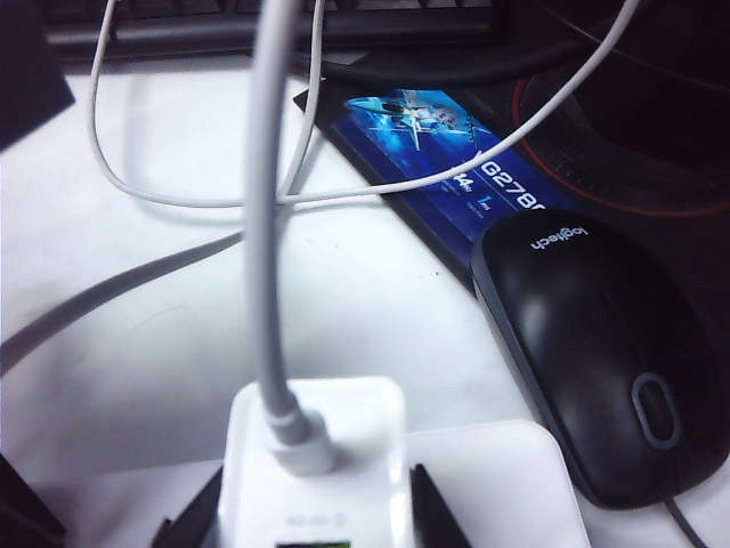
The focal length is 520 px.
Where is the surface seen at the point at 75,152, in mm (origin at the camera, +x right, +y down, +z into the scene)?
(-136, -55, 241)

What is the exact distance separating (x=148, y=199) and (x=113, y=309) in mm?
50

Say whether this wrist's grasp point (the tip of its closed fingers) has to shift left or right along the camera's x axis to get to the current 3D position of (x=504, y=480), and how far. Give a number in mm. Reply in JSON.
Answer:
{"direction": "right", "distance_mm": 45}

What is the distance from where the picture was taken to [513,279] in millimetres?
162

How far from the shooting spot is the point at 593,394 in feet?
0.474

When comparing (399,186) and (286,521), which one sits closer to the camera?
(286,521)

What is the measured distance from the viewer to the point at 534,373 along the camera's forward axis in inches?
6.03

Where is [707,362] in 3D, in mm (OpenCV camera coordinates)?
(98, 26, 152)

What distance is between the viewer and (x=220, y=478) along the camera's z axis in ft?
0.286

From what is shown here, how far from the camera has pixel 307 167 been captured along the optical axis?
0.751 ft

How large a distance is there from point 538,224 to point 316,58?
0.129m

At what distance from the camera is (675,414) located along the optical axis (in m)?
0.141

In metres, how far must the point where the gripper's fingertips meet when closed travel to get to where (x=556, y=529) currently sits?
0.074

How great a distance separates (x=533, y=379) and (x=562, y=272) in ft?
0.110

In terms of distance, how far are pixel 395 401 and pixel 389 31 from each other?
20.1 cm

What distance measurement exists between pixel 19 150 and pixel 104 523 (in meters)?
0.185

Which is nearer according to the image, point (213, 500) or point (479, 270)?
point (213, 500)

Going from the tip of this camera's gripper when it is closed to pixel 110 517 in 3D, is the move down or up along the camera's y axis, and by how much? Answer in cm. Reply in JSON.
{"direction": "down", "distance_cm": 3.1}

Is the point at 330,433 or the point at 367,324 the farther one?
the point at 367,324

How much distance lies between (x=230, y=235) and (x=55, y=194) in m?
0.084

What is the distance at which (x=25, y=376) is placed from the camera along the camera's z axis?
0.185 metres

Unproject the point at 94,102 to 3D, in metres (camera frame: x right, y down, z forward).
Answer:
(-0.131, -0.080, 0.246)

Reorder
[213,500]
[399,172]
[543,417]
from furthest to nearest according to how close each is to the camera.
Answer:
1. [399,172]
2. [543,417]
3. [213,500]

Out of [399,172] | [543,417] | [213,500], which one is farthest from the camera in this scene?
[399,172]

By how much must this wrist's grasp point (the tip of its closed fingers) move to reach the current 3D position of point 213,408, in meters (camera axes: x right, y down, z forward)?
(-0.045, 0.010, 0.084)

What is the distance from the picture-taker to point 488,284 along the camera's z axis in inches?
6.63

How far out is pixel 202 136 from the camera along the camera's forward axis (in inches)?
9.43
